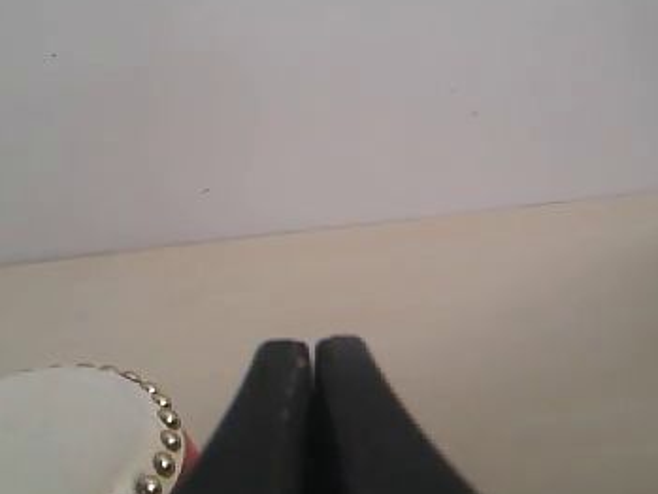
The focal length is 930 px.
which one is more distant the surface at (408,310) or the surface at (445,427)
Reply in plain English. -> Of the pair the surface at (408,310) and the surface at (445,427), the one farther out is the surface at (408,310).
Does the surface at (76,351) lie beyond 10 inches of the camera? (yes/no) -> Yes
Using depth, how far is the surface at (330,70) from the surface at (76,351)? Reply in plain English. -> In the real scene, the surface at (330,70) and the surface at (76,351) are separated by 9.9 inches, point to point.
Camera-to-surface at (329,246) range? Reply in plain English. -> From the lens, the surface at (329,246) is about 27.0 inches away.
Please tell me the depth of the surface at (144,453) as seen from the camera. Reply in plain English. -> From the lens, the surface at (144,453) is about 12.0 inches away.
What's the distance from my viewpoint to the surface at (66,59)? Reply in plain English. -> From the viewpoint of this photo, the surface at (66,59) is 24.3 inches away.
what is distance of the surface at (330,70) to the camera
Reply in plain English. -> Measured from the camera, the surface at (330,70) is 25.2 inches away.
